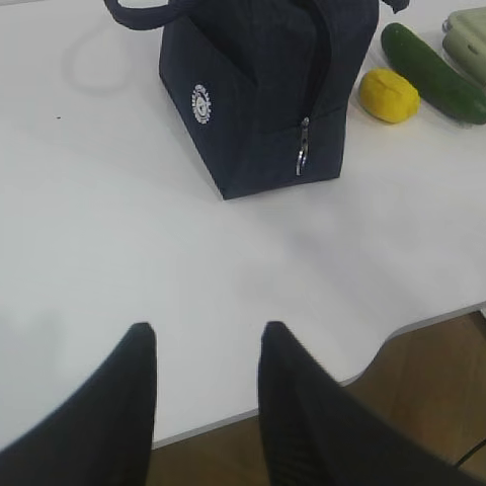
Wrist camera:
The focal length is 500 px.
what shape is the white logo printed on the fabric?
The logo is roughly oval.
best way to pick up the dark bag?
Grip it by a handle strap.
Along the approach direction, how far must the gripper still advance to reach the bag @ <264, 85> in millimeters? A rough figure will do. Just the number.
288
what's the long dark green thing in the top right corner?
It looks like a cucumber or zucchini.
